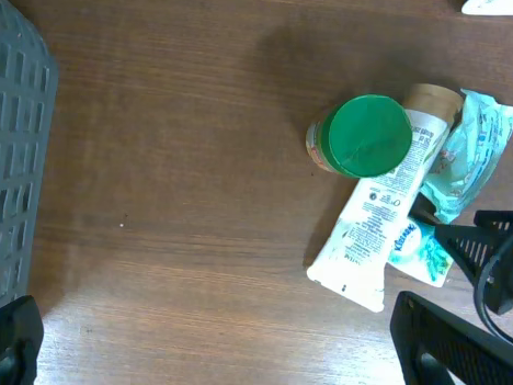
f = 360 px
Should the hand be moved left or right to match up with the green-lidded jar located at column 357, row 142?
Pretty sure it's right.
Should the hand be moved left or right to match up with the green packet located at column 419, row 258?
Pretty sure it's right.
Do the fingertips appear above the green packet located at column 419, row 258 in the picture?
No.
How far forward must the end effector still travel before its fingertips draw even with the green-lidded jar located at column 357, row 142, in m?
0.195 m along the approach axis.
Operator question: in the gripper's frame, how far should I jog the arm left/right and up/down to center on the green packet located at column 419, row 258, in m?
Move 0.190 m to the right and 0.136 m down.
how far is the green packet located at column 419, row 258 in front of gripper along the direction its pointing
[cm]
20.4 cm along the approach axis.
